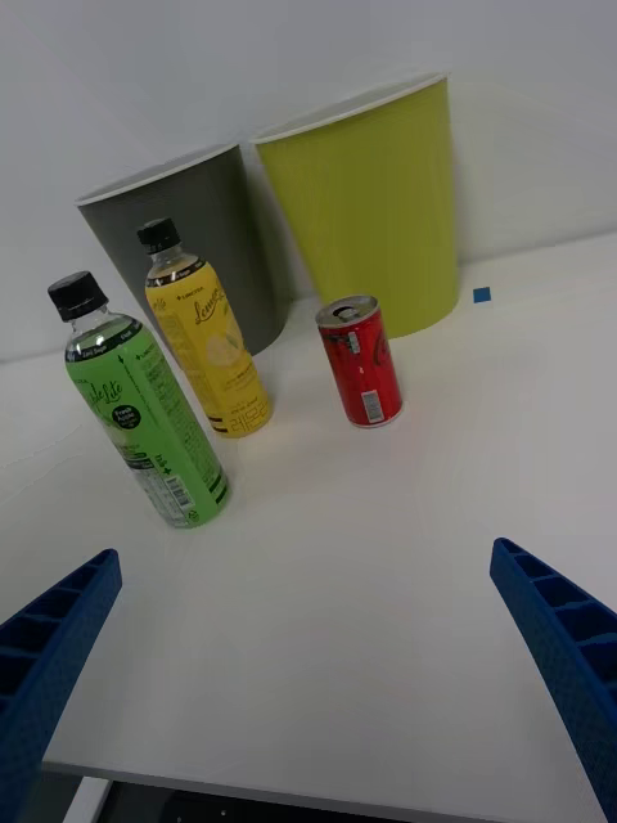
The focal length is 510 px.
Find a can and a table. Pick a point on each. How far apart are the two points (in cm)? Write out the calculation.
Can: pixel (361, 361), depth: about 40.6 cm
Table: pixel (384, 616), depth: about 29.8 cm
Gap in the image plane: about 16.2 cm
Depth gap = 40.6 - 29.8 = 10.8 cm
Distance = sqrt(gap in the image plane^2 + depth gap^2) = sqrt(16.2^2 + 10.8^2) = 19.5 cm
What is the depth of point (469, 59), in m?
0.541
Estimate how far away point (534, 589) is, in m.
0.122
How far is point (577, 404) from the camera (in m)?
0.393
